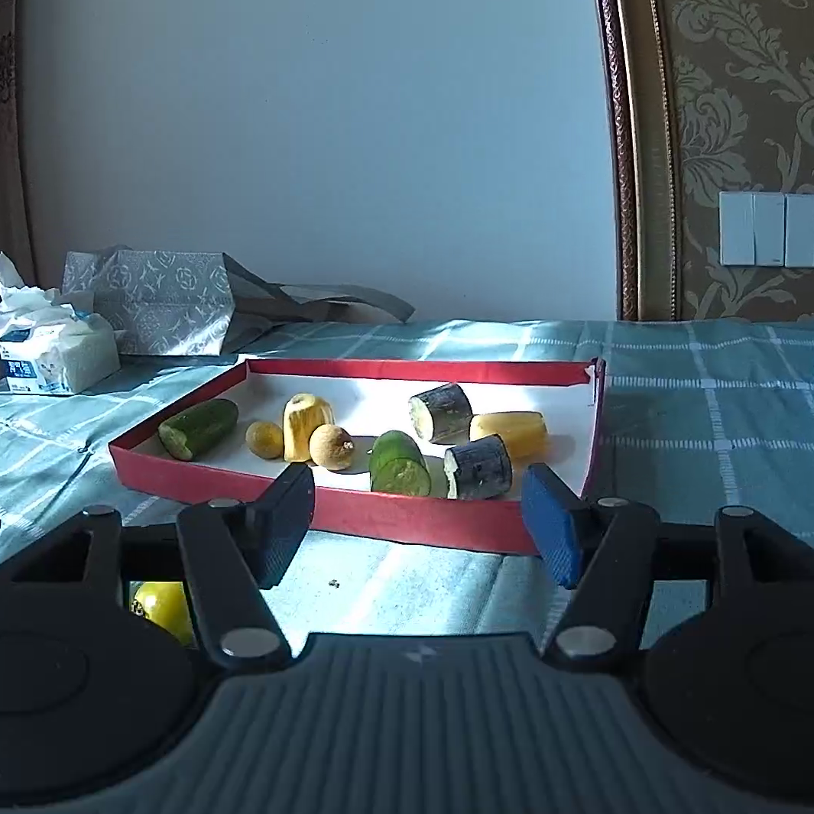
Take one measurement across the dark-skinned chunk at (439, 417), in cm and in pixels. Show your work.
Physical span ≈ 4.2 cm
Edges: (413, 426), (471, 407)
Apparent span = √((471 − 413)² + (426 − 407)²) = 61 px
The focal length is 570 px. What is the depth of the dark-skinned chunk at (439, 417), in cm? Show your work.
Distance = focal length × physical span / apparent span = 570 × 4.2 / 61 = 39.2 cm
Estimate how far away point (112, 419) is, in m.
0.479
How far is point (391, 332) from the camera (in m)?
0.670
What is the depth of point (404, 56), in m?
0.758
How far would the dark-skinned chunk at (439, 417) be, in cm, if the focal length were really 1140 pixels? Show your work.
Distance = focal length × physical span / apparent span = 1140 × 4.2 / 61 = 78.5 cm
